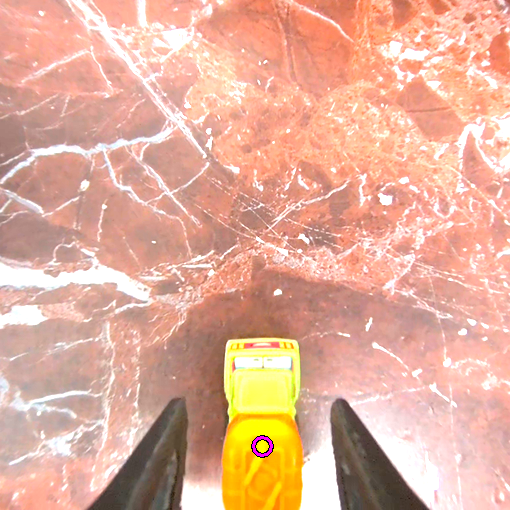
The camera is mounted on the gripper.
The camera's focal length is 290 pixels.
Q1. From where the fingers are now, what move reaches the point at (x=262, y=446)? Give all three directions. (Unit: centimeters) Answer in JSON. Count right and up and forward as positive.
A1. {"right_cm": 0.1, "up_cm": -0.1, "forward_cm": -0.8}

